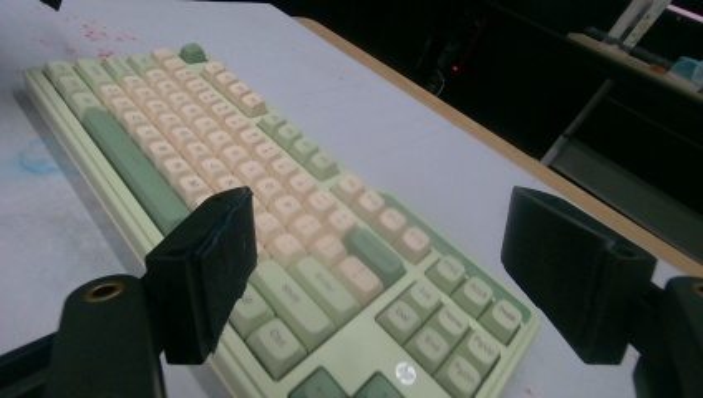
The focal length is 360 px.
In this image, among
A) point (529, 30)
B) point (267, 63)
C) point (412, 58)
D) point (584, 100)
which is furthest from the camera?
point (412, 58)

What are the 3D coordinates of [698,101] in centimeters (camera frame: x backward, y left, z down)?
(-87.6, -84.9, -23.6)

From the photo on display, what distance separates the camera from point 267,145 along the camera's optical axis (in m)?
0.253

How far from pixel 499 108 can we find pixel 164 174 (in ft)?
5.851

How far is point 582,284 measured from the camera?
0.238ft

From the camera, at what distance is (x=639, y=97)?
4.242 feet

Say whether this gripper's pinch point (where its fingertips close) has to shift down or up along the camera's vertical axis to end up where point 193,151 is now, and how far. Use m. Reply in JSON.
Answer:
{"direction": "up", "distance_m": 0.037}

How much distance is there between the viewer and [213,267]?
71mm

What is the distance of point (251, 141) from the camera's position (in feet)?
0.828

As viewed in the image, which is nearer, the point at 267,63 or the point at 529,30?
the point at 267,63

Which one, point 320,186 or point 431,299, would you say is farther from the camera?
point 320,186

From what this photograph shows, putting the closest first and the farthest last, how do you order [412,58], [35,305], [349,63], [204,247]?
[204,247]
[35,305]
[349,63]
[412,58]

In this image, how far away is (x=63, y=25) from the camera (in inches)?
14.24

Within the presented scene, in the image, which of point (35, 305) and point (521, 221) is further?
point (35, 305)

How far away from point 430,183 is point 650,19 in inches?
45.39

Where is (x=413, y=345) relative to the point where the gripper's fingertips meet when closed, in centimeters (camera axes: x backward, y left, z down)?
(-6.4, -2.2, 6.5)

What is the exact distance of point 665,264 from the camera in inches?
14.09

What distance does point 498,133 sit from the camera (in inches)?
69.59

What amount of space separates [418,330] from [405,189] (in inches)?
6.27

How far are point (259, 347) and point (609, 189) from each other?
5.543 ft

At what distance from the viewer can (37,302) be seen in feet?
0.548

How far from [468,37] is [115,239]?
1991 mm

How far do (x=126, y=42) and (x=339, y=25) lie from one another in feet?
4.350

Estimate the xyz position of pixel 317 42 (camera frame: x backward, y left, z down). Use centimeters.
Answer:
(-54.4, 5.0, -23.7)

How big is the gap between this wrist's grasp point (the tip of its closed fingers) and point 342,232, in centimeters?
10.3

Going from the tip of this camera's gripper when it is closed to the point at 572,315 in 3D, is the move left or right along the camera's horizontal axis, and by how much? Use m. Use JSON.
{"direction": "right", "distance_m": 0.038}

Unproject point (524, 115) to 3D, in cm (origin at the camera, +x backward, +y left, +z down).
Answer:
(-163.7, -79.4, -38.1)
